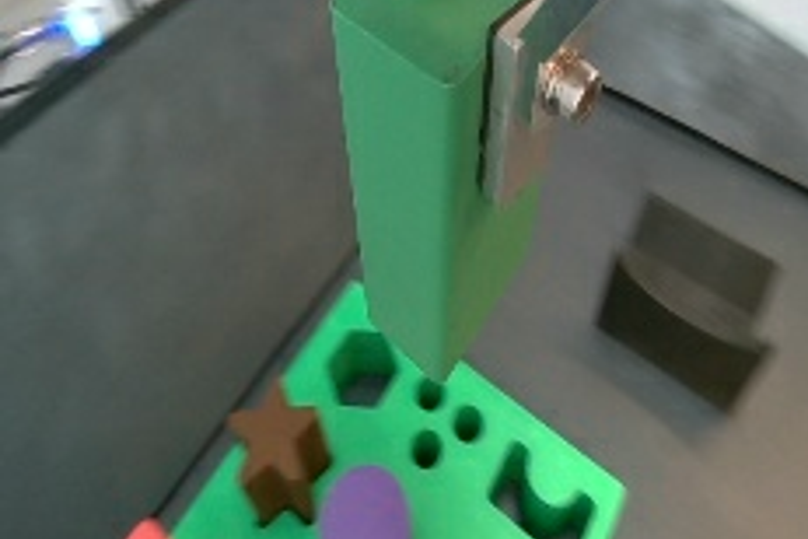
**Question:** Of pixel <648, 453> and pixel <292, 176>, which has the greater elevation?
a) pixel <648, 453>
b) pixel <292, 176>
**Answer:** b

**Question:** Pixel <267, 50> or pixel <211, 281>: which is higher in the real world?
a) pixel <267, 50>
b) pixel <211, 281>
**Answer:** a

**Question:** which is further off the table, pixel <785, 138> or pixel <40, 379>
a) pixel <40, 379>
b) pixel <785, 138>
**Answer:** a

